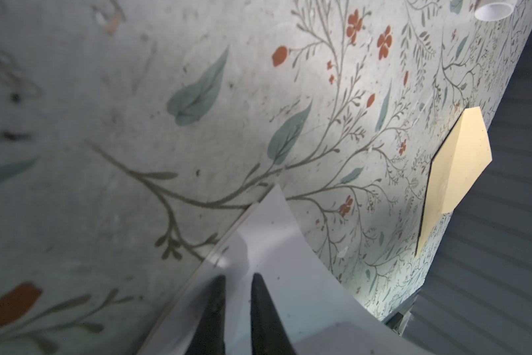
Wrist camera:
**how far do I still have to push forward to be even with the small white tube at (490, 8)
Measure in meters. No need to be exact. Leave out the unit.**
0.18

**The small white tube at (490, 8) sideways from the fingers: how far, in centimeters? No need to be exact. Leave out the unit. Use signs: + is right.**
24

